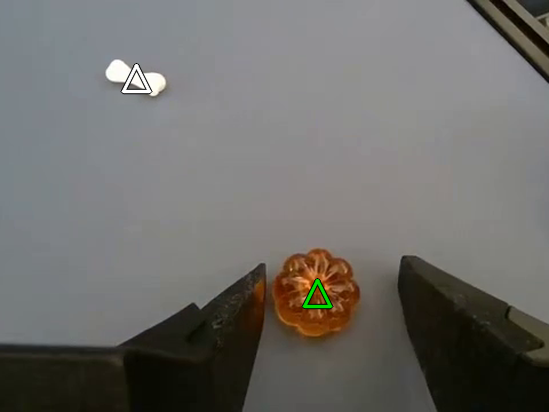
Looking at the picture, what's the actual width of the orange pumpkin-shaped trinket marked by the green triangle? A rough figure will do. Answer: Around 0.02 metres
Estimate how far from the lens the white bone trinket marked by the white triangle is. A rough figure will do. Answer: Around 0.15 metres
